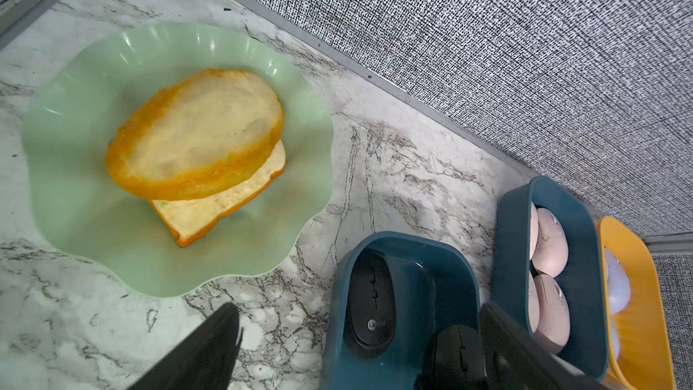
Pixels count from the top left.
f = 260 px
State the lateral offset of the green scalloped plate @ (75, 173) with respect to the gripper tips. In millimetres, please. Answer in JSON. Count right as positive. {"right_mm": -204}
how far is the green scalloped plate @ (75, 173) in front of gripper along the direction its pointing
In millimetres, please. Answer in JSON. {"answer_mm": 106}
